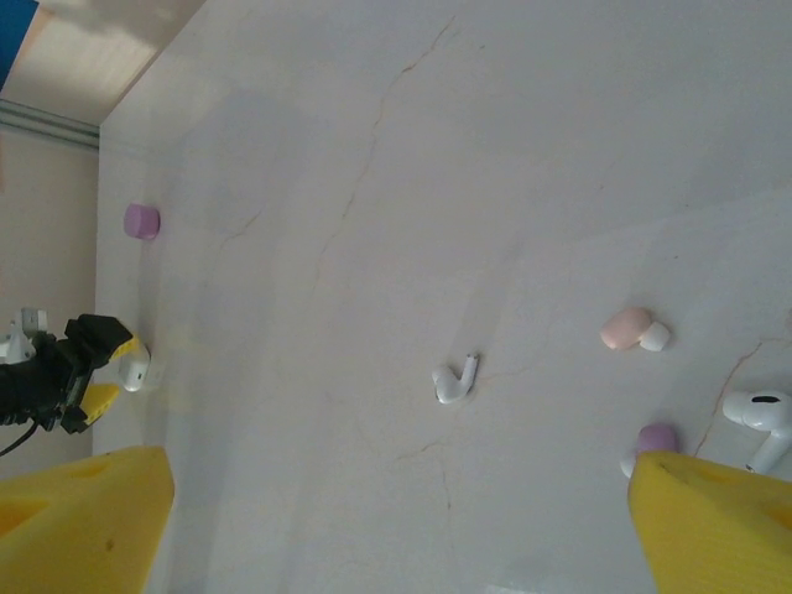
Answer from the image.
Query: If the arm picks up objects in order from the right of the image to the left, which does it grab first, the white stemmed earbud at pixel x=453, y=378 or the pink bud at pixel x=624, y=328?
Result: The pink bud
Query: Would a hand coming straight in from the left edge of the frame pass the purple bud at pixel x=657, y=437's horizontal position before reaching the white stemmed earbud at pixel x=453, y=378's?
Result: No
